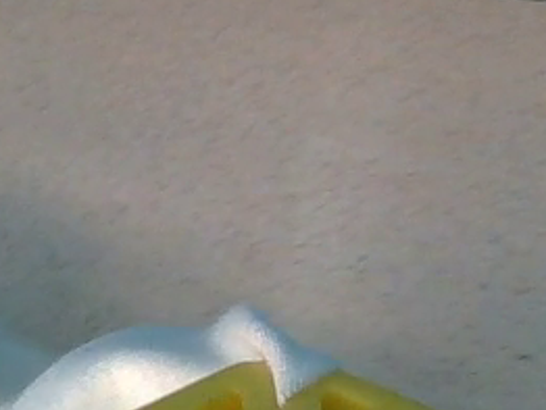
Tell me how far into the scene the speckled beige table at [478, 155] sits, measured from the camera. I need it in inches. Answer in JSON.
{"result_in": 20.7}
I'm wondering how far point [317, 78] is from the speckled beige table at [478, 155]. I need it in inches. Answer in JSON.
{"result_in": 5.4}
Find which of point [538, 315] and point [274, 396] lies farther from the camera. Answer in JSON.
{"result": "point [538, 315]"}
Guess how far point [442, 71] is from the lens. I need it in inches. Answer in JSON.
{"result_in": 22.6}
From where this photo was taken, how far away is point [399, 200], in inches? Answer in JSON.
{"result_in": 20.4}
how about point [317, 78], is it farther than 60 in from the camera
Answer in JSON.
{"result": false}
